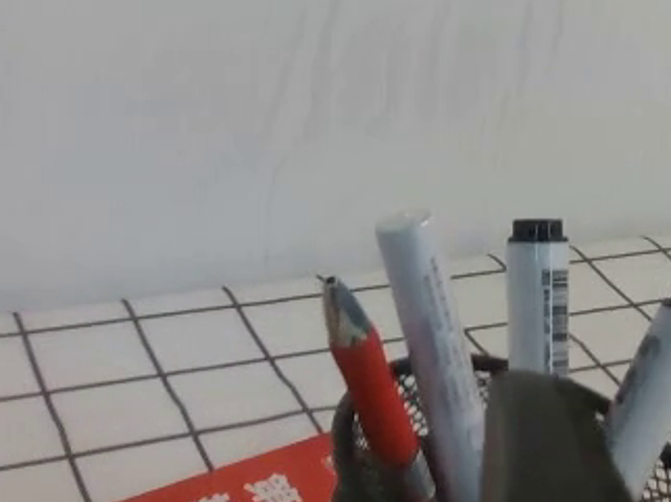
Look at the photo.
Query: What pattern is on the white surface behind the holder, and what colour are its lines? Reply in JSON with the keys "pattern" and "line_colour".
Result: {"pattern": "grid", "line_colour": "black"}
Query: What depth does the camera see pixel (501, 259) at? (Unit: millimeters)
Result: 612
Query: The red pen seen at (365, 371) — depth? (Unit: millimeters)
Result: 266
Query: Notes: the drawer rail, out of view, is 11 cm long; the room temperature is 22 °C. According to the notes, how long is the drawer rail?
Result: The drawer rail is 11 cm long.
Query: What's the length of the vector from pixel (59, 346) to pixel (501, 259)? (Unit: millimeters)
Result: 218
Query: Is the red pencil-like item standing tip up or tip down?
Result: Tip up
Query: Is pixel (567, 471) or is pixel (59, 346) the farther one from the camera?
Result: pixel (59, 346)
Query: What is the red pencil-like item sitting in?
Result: It is sitting in a dark mesh holder.
